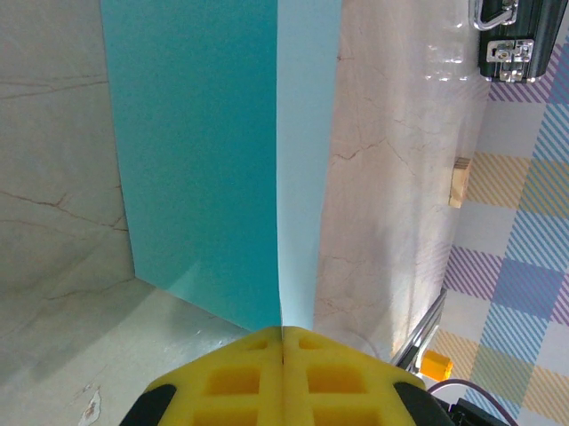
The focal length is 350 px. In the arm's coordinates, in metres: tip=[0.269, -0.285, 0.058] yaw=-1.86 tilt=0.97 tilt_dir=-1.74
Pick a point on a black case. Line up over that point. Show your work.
Black case: at (540, 17)
Going straight down, the gripper lands at: (180, 298)
Error right in the picture ≈ 0.386 m
Error up in the picture ≈ 0.125 m
Picture right, in the arm's axes = (cos(yaw), sin(yaw)) = (cos(-1.86), sin(-1.86)) = (-0.285, -0.958)
Picture up, in the arm's axes = (-sin(yaw), cos(yaw)) = (0.958, -0.285)
Move = error right × picture right + error up × picture up = 0.386 × (-0.285, -0.958) + 0.125 × (0.958, -0.285) = (0.010, -0.405) m
New position = tip + move = (0.269, -0.285) + (0.010, -0.405) = (0.279, -0.690) m
Length of the move = √(0.010² + (-0.405)²) = 0.405 m
Lined up already (within 0.02 m)? 0.405 ≥ 0.02, so no
